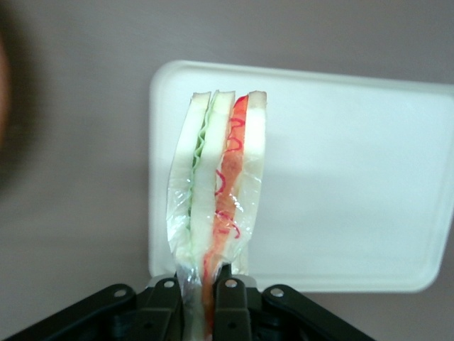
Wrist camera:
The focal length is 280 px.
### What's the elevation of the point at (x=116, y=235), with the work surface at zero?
Around 0 millimetres

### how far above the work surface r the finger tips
Around 164 millimetres

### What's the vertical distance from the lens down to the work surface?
Around 313 millimetres

